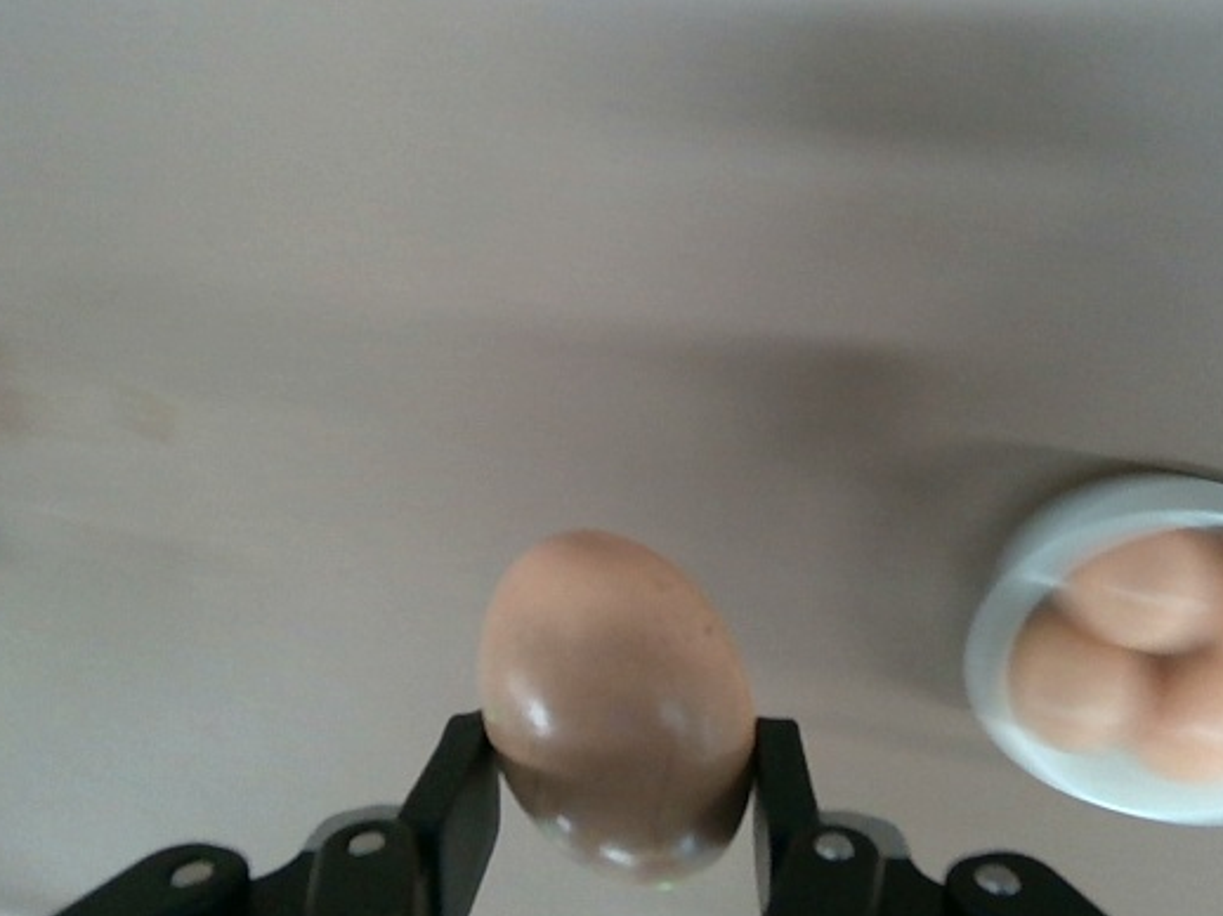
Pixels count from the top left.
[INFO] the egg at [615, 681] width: 4 cm.
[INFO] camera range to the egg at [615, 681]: 14 cm.
